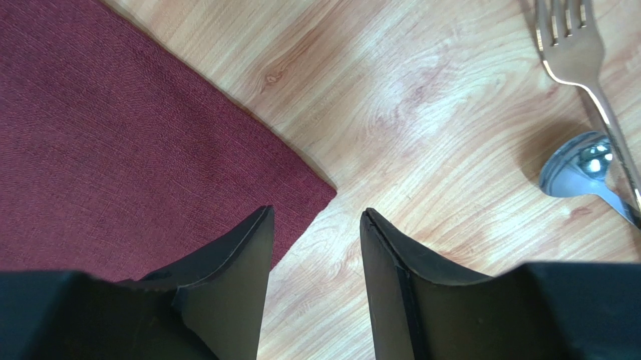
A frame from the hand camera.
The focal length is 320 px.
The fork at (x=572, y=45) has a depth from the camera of 14.5cm.
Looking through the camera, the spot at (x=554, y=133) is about 16.3cm away.
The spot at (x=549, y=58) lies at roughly 14.8cm from the camera.
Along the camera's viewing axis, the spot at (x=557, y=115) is 16.0cm out.
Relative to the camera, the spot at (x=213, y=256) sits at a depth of 9.1cm.
